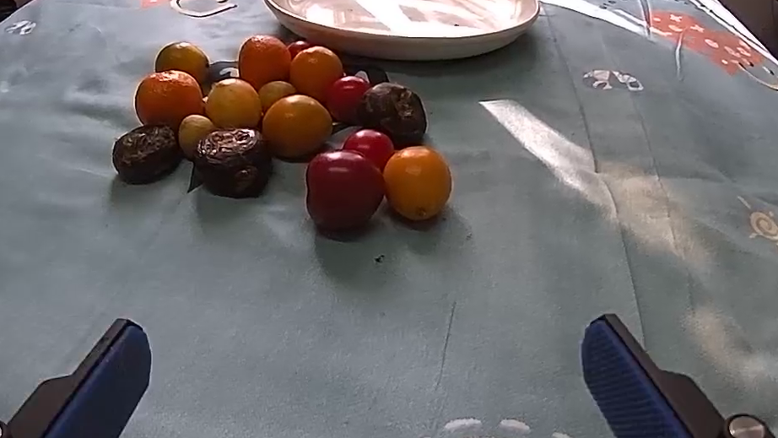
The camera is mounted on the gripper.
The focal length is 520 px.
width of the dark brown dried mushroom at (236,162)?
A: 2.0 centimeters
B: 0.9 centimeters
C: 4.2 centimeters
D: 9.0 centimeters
C
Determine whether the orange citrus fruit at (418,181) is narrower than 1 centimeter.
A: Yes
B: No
B
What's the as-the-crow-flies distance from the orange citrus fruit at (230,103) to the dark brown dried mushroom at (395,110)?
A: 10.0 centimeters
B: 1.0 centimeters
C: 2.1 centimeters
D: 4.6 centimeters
A
